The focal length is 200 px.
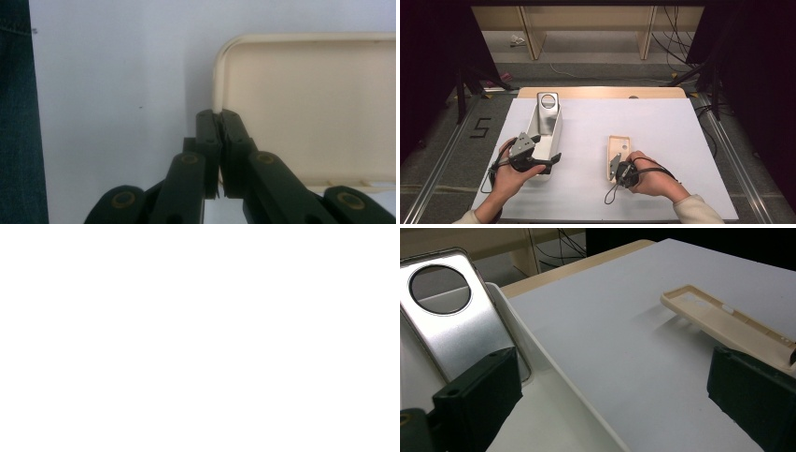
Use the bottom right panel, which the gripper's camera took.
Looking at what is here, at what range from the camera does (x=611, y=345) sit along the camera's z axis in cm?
28.7

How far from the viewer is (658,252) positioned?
0.54 meters

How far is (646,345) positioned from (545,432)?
0.565 ft

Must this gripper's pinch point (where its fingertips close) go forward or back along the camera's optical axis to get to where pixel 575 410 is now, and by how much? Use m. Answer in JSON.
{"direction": "forward", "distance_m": 0.040}

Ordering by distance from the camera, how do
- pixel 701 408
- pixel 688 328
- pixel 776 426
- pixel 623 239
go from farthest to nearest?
pixel 623 239, pixel 688 328, pixel 701 408, pixel 776 426

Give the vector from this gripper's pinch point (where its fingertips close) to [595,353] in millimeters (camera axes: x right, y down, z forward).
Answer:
(-12, 11, 164)

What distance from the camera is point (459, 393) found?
5.8 cm

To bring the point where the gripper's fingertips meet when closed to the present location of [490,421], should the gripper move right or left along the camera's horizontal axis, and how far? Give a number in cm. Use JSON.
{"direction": "left", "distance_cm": 4.7}

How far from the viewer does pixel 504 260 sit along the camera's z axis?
7.294 feet

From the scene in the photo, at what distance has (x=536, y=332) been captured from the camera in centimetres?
31.1

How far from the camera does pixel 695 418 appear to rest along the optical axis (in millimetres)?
209

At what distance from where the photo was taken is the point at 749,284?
0.41 meters

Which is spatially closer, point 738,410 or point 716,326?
point 738,410

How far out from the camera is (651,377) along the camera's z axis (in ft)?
0.81

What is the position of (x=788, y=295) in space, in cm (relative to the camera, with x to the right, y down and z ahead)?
(35.2, -8.2, 37.2)

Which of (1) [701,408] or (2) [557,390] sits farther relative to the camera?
(1) [701,408]

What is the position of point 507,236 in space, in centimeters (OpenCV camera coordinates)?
(-65.7, -74.9, 145.6)

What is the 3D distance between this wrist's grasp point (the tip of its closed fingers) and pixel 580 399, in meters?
0.04

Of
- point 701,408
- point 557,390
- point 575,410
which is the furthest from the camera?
point 701,408

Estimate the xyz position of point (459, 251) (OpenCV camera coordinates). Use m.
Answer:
(-0.151, -0.097, 0.219)

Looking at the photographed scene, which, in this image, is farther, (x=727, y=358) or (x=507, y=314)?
(x=507, y=314)

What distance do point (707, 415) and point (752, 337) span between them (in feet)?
0.39

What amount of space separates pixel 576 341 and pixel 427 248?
148.5 centimetres

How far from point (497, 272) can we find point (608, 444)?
226.6 cm

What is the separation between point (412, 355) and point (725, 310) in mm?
370

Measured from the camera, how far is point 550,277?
48.9 cm

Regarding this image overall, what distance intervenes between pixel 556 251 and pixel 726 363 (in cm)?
243.2
